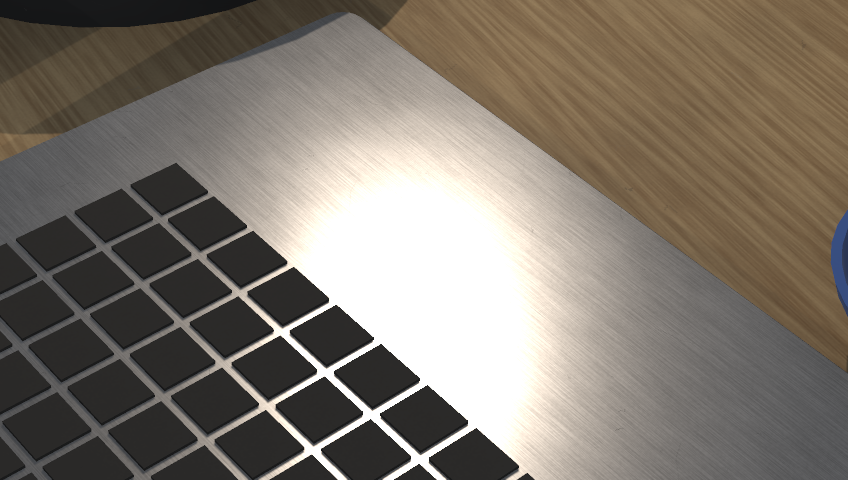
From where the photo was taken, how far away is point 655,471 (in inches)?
17.42

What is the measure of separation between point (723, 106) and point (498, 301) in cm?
13.2

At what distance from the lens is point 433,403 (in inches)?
17.92

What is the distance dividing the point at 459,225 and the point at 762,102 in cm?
12.8

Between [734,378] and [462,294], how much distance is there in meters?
0.077

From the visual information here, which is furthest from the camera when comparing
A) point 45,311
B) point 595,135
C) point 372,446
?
point 595,135

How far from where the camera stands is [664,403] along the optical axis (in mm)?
460

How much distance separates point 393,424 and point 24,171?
14.5cm

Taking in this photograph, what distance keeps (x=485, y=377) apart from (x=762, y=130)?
15.4 cm

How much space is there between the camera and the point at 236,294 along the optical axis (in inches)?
19.04

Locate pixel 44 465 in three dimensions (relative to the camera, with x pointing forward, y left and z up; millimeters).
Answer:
(435, 93, -55)

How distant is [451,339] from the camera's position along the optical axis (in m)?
0.474

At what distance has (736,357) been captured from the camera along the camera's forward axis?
0.473 meters

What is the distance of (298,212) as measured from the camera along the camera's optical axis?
510mm

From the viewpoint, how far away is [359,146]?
0.533 metres

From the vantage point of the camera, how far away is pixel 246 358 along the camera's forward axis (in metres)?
0.464

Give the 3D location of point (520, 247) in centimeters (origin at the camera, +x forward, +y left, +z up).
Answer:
(50.2, -2.7, -0.2)

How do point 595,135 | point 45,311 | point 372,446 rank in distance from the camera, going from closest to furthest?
point 372,446
point 45,311
point 595,135

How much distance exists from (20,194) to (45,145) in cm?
2.3

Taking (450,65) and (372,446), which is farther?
(450,65)

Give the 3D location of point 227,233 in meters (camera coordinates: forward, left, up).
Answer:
(0.500, 0.055, 0.002)

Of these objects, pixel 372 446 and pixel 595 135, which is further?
pixel 595 135
